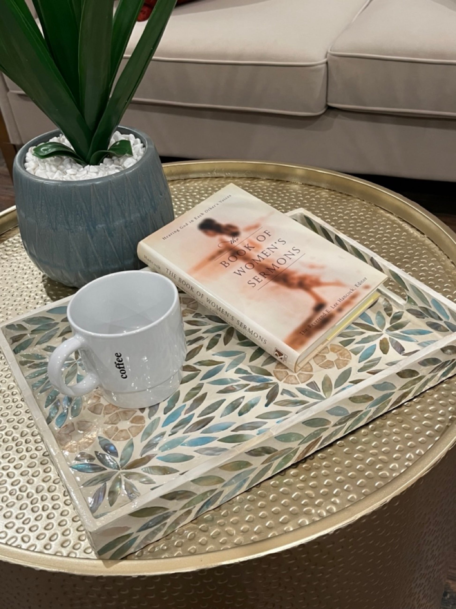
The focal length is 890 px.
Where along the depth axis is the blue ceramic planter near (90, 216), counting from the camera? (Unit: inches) 32.7
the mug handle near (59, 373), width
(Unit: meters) 0.035
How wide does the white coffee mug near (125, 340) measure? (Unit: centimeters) 10.1
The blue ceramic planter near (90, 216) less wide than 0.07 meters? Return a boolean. False
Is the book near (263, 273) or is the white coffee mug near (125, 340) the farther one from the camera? book
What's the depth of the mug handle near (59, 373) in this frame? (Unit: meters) 0.703
